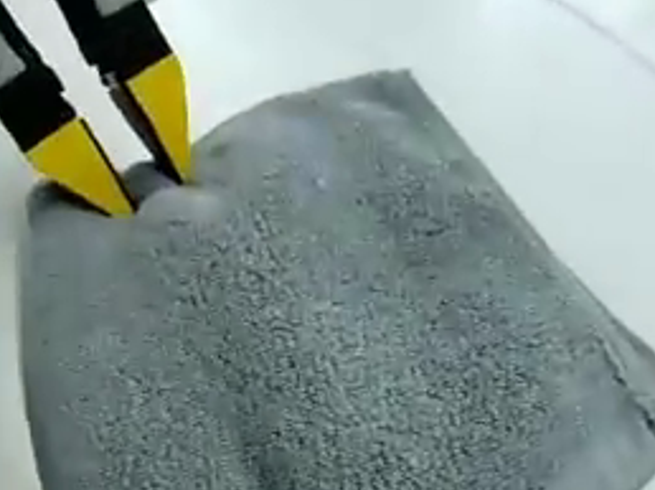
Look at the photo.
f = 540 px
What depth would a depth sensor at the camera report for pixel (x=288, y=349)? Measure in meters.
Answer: 0.145
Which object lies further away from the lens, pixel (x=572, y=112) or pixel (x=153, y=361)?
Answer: pixel (x=572, y=112)
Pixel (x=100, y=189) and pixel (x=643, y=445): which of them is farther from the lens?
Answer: pixel (x=100, y=189)
